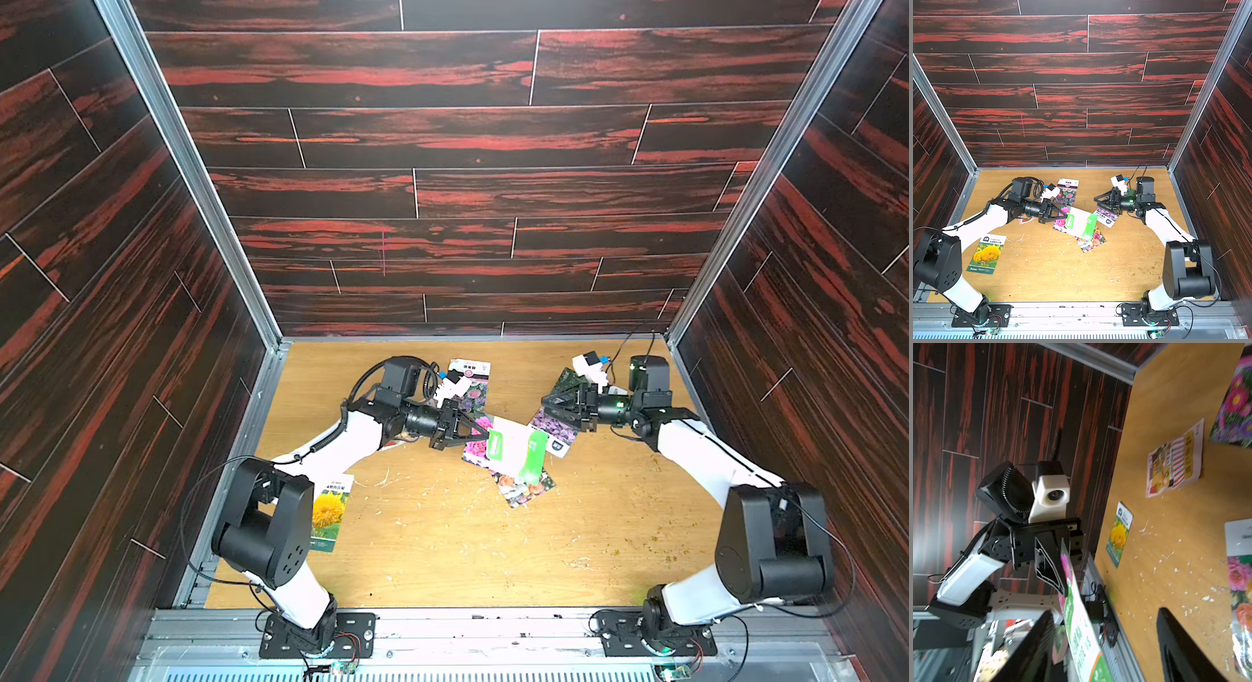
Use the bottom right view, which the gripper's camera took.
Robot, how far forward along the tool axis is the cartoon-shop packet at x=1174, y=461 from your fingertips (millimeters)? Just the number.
343

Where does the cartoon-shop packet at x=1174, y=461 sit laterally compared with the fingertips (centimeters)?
right 15.5

